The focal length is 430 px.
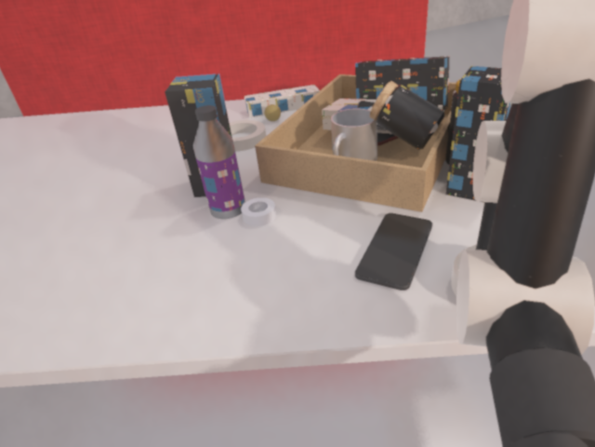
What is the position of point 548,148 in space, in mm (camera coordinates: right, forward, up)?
(181, 305, 54)

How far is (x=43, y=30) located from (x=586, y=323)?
4.700 feet

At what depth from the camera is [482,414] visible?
104.3cm

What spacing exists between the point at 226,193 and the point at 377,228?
0.807 feet

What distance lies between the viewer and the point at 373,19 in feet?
3.928

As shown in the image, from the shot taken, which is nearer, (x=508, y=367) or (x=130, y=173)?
(x=508, y=367)

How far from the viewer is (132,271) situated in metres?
0.640

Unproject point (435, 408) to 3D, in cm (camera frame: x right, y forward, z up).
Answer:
(34.6, 107.0, -46.3)

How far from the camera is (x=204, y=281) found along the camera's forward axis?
606 mm

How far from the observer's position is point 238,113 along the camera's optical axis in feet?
3.625

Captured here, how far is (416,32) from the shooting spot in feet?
3.985

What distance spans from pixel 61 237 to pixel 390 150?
1.994 feet

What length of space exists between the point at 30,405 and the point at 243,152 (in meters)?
0.928

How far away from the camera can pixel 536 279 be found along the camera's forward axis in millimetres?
327

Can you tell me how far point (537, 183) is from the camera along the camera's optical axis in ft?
1.026

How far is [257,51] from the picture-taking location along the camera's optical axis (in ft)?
4.116

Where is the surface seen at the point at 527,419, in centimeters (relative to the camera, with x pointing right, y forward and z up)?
(14.5, 26.5, -12.3)

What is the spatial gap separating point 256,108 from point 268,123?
5.9cm

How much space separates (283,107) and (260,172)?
345 millimetres
